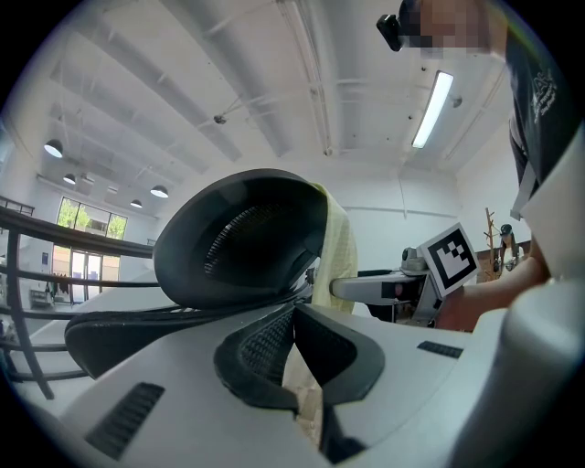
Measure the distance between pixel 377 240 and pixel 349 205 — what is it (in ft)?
2.828

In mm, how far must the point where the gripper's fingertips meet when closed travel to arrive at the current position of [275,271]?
98

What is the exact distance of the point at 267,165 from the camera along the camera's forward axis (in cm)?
327.1

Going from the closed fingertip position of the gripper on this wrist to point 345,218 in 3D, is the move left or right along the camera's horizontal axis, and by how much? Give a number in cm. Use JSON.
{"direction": "right", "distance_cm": 5.2}

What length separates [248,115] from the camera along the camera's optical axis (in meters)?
2.194

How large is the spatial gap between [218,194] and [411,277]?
8.96 inches

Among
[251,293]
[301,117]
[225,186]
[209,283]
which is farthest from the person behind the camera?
[301,117]

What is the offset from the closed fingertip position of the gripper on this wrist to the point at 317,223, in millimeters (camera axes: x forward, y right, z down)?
(54, 22, -66)

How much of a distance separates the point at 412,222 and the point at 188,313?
10.392 feet

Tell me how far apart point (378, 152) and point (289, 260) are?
3497 mm

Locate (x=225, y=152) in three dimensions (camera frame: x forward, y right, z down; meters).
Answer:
(3.124, -1.787, -2.156)

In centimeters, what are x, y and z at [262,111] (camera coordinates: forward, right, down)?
(210.5, -57.9, -233.4)

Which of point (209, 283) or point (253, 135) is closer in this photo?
point (209, 283)

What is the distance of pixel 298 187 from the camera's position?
0.120m

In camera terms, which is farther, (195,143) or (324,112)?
(195,143)

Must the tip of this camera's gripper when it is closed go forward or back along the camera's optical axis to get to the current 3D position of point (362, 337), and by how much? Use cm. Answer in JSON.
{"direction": "back", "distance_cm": 5.2}

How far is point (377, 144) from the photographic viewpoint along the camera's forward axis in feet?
7.624

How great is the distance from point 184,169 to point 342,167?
4808mm

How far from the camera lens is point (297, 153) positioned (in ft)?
10.059

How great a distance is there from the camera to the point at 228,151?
316.6 cm

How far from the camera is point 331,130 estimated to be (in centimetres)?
213.5

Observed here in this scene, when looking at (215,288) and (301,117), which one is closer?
(215,288)

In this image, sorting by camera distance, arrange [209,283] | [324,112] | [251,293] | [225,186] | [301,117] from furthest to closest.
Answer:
[301,117]
[324,112]
[251,293]
[209,283]
[225,186]

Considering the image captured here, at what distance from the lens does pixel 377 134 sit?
2.088 metres

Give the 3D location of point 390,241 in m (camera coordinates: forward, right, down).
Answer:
(2.247, 1.808, 0.150)

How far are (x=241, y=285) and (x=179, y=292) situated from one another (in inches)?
2.98

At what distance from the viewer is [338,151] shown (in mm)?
2598
